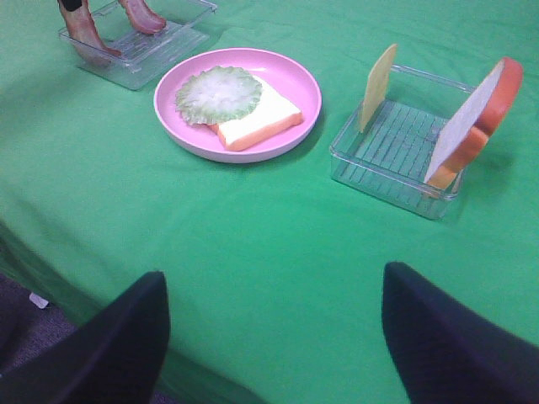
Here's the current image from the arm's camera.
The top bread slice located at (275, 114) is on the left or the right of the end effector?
Right
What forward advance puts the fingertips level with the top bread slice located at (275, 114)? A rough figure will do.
41 cm
